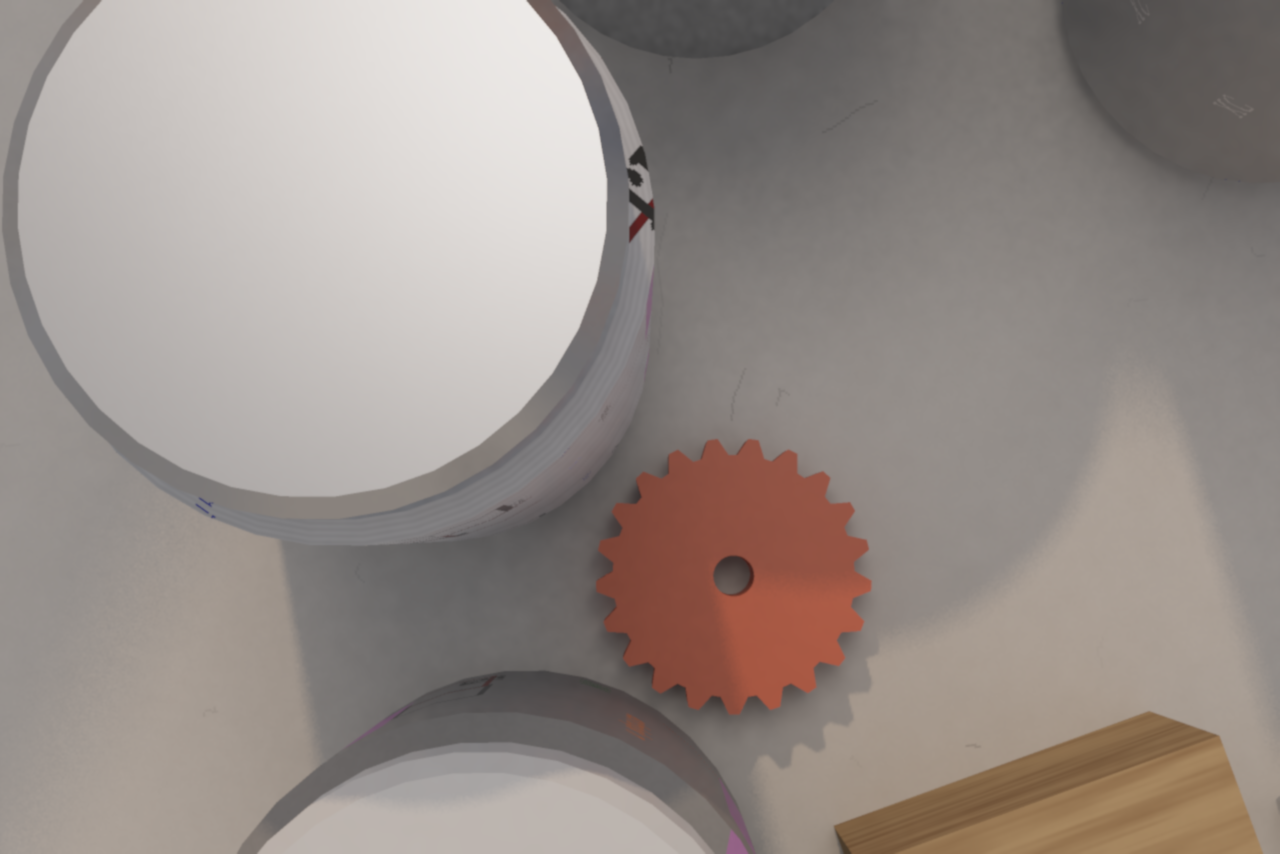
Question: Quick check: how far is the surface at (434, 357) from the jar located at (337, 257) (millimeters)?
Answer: 13

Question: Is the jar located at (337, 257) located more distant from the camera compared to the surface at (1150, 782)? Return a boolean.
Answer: False

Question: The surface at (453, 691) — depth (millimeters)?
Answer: 304

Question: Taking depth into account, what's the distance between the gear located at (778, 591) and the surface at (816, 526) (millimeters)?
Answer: 11

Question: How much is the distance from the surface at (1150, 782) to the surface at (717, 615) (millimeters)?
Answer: 67

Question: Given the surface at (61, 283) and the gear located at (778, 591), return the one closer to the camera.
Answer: surface at (61, 283)

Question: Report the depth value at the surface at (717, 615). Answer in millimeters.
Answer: 327

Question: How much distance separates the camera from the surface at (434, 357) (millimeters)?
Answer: 199

